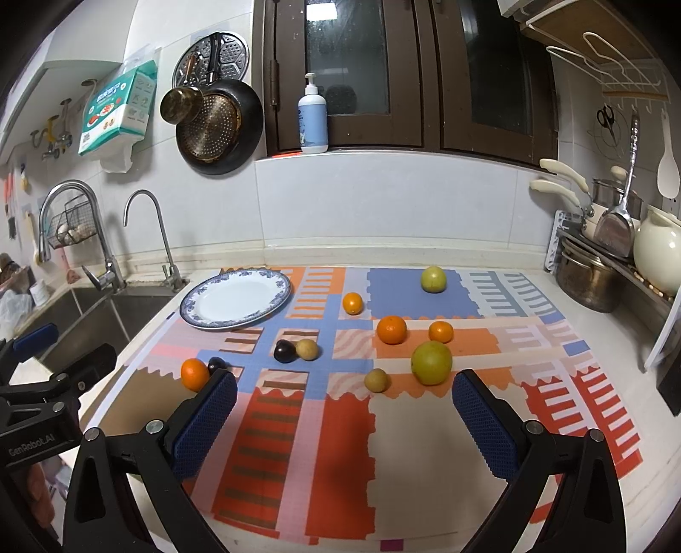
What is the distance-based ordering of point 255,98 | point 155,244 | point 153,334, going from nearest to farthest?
point 153,334, point 255,98, point 155,244

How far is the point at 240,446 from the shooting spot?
212mm

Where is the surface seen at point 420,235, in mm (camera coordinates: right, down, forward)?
(166, -125, 552)

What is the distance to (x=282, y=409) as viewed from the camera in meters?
0.257

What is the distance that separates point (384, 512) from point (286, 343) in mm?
227

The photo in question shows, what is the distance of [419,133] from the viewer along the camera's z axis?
0.495 meters

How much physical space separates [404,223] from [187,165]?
0.526 meters

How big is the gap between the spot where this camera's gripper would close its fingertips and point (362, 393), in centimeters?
16.6

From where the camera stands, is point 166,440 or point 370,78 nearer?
point 166,440

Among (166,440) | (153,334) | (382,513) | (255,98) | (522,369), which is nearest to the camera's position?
(166,440)

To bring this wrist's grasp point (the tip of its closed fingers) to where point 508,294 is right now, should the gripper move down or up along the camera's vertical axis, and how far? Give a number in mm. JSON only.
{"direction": "up", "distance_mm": 34}

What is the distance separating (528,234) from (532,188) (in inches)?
4.75

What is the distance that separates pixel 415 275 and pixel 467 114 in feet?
1.337

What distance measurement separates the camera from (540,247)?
530 millimetres

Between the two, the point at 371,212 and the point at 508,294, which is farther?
the point at 371,212

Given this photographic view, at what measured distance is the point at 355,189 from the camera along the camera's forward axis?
1.680 ft

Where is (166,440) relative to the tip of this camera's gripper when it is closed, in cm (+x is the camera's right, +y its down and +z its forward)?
(-5.5, 0.9, -7.2)

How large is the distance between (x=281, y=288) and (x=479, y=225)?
1.474 feet

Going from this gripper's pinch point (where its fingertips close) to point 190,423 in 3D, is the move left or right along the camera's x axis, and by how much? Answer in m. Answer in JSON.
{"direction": "left", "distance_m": 0.051}

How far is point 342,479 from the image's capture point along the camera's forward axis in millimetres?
187

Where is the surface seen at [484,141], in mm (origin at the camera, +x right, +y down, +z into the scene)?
(332, -357, 479)

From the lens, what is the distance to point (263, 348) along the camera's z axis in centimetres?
34.5

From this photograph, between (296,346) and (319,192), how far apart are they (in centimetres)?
34.2

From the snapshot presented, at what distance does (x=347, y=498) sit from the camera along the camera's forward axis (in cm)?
16.9

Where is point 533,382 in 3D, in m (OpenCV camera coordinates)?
(0.240, 0.115, 0.257)

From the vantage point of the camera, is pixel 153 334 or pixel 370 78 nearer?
pixel 153 334

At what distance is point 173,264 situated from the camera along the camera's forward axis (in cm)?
52.2
